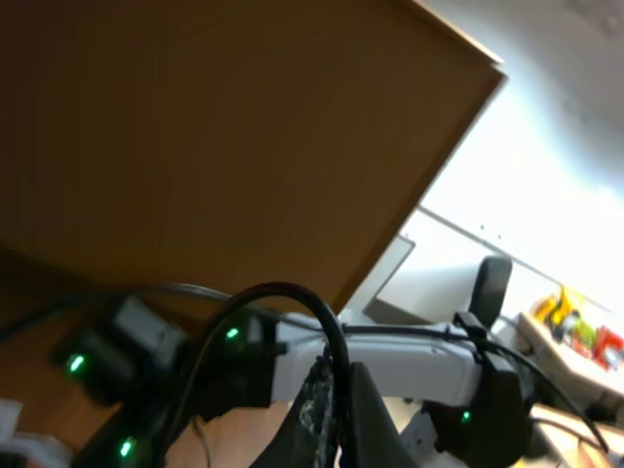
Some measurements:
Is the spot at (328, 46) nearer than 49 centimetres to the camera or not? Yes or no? No
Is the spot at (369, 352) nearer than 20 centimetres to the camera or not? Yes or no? No
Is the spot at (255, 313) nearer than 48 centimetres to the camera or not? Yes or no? Yes
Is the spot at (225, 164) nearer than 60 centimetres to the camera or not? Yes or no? No
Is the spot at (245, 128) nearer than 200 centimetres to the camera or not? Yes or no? Yes
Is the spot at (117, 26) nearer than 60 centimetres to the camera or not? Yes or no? No
